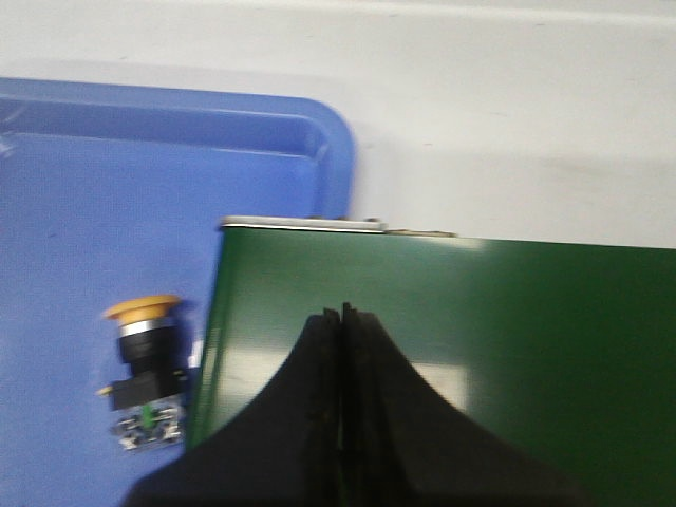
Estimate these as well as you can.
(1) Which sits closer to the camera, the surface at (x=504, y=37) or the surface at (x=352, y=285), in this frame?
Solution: surface at (x=352, y=285)
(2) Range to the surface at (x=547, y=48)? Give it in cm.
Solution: 33.4
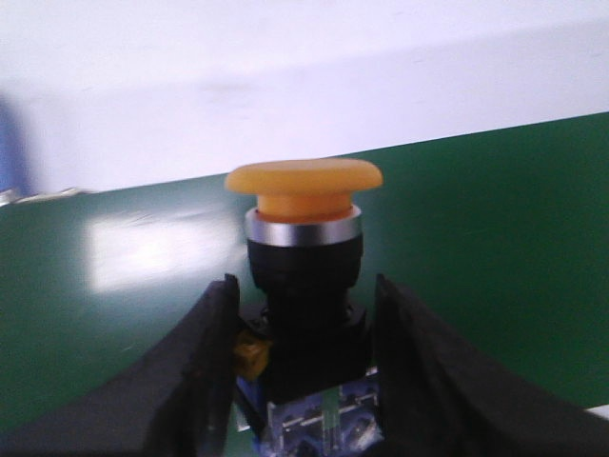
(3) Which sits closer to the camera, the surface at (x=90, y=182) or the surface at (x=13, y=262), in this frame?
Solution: surface at (x=13, y=262)
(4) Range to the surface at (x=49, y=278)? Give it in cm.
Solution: 23.1
